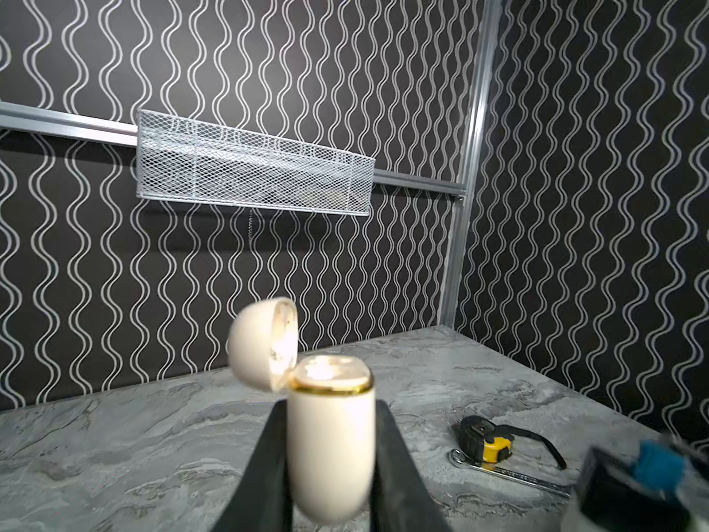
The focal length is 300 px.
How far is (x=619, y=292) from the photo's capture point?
65.4 cm

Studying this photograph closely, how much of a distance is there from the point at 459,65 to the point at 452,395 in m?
0.812

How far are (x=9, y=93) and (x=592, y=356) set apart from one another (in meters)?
1.123

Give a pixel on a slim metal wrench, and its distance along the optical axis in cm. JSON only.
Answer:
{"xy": [514, 474], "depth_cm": 44.2}

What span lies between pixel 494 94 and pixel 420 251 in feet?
1.537

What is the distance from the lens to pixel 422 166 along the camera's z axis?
0.844 meters

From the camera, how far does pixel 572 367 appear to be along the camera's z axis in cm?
73.4

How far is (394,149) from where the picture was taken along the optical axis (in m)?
0.778

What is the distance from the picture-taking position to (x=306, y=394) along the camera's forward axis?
0.067 m

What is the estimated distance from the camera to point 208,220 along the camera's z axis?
550mm

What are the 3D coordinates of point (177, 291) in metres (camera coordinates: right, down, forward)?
(-0.334, 0.043, 0.542)

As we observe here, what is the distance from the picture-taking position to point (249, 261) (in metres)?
0.613

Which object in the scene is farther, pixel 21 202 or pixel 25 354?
pixel 25 354

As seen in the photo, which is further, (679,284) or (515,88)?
(515,88)

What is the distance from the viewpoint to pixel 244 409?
48.3 cm

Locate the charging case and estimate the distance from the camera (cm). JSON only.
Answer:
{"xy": [331, 443], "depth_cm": 6.5}

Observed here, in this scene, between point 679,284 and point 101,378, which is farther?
point 679,284

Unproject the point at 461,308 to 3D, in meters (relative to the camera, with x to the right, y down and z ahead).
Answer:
(0.337, 0.123, 0.984)

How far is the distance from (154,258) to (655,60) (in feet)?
3.264
